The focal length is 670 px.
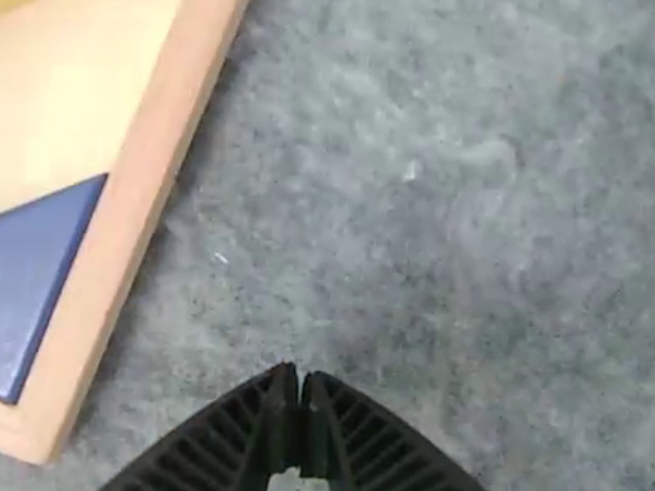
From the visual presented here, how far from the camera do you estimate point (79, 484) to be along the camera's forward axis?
14.0 cm

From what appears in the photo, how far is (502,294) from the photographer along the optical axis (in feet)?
0.45

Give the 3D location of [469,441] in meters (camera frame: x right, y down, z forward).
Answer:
(0.030, 0.041, 0.139)

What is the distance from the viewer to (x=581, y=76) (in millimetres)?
136

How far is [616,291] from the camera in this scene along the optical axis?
0.451ft

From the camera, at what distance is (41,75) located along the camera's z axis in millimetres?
135

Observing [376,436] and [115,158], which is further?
[115,158]

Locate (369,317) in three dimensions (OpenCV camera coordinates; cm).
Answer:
(0.9, 1.5, 13.8)

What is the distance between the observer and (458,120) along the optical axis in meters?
0.14

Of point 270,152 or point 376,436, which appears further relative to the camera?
point 270,152

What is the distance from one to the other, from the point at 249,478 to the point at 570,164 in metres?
0.09

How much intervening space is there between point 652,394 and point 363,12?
0.10 metres

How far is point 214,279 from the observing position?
138 millimetres

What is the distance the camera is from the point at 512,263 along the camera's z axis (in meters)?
0.14

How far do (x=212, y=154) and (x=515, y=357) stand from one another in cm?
7.5

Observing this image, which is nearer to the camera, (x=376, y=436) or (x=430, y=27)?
(x=376, y=436)

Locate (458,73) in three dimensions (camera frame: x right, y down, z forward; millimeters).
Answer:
(26, -34, 136)

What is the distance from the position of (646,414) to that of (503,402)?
0.03m

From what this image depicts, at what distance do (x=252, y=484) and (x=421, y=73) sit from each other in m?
0.08

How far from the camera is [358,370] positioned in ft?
0.46

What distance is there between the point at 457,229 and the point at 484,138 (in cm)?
1.9
